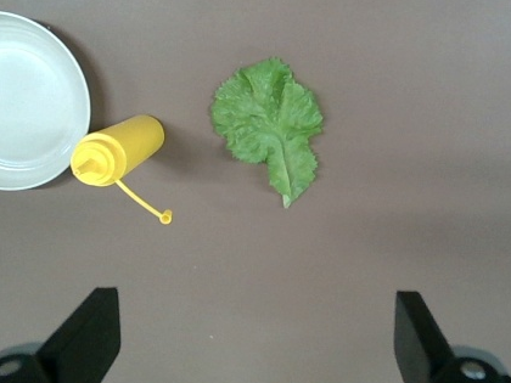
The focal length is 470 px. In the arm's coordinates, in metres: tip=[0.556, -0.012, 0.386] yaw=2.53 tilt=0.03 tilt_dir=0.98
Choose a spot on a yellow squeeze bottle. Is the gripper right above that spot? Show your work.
Yellow squeeze bottle: at (114, 150)
Going straight down, the gripper lands at: (279, 136)
Error right in the image ≈ -0.140 m
Error up in the image ≈ 0.009 m (measured in the arm's xy plane; from this camera angle, the point appears below the landing spot)
Image right, in the arm's axes = (cos(yaw), sin(yaw)) = (cos(2.53), sin(2.53)) = (-0.819, 0.574)
Image up, in the arm's axes = (-sin(yaw), cos(yaw)) = (-0.574, -0.819)
Move = error right × image right + error up × image up = -0.140 × (-0.819, 0.574) + 0.009 × (-0.574, -0.819) = (0.109, -0.088) m
New position = tip + move = (0.556, -0.012) + (0.109, -0.088) = (0.665, -0.100) m
Length of the move = √(0.109² + (-0.088)²) = 0.140 m
Lined up (within 0.02 m)? 0.140 ≥ 0.02, so no
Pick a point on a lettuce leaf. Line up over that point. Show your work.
Lettuce leaf: at (267, 116)
Going straight down, the gripper lands at: (279, 136)
Error right in the image ≈ -0.014 m
Error up in the image ≈ 0.023 m
Image right, in the arm's axes = (cos(yaw), sin(yaw)) = (cos(2.53), sin(2.53)) = (-0.819, 0.574)
Image up, in the arm's axes = (-sin(yaw), cos(yaw)) = (-0.574, -0.819)
Move = error right × image right + error up × image up = -0.014 × (-0.819, 0.574) + 0.023 × (-0.574, -0.819) = (-0.002, -0.027) m
New position = tip + move = (0.556, -0.012) + (-0.002, -0.027) = (0.554, -0.039) m
Length of the move = √((-0.002)² + (-0.027)²) = 0.027 m
Lined up already (within 0.02 m)? 0.027 ≥ 0.02, so no
